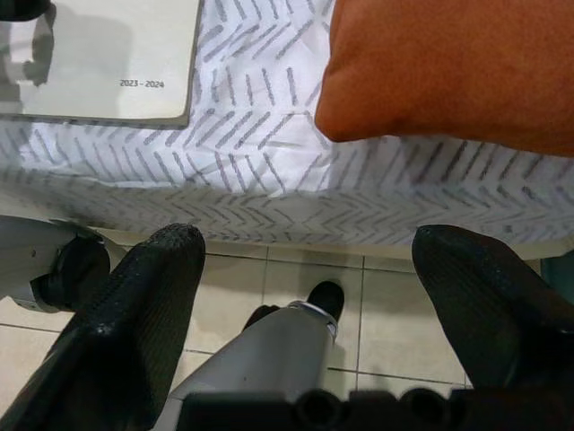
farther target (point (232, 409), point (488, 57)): point (488, 57)
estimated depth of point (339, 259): 27 in
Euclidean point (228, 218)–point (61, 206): 8 in
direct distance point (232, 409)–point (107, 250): 17 in
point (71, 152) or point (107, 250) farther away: point (107, 250)
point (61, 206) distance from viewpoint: 16 in
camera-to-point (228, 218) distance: 14 in
